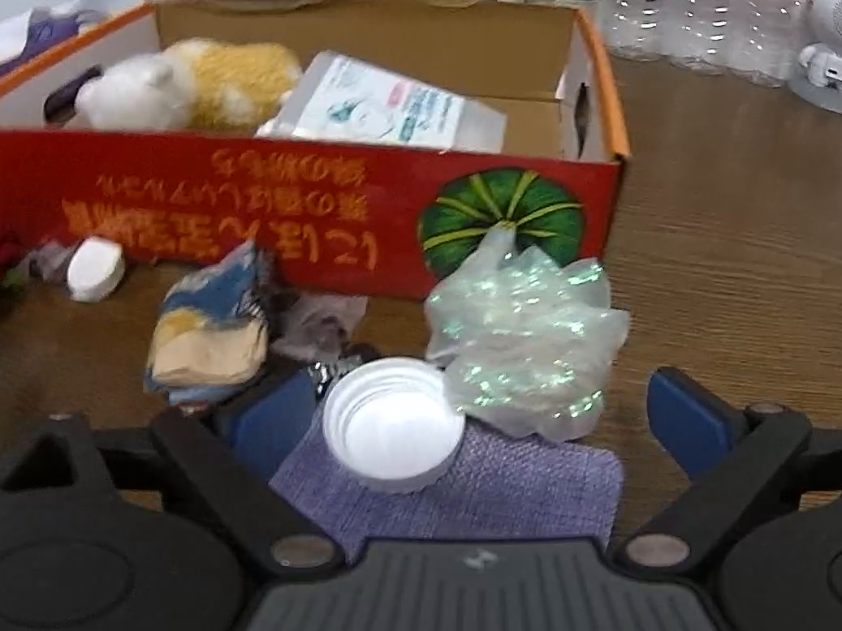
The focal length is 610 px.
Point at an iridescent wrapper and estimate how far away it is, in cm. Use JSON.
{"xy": [520, 345], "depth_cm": 16.1}
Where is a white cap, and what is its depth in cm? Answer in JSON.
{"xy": [392, 431], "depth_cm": 16.3}
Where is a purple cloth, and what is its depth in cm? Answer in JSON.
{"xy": [481, 482], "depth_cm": 16.5}
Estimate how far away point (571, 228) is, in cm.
21.0
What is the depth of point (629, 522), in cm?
16.1
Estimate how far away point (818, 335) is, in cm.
23.5
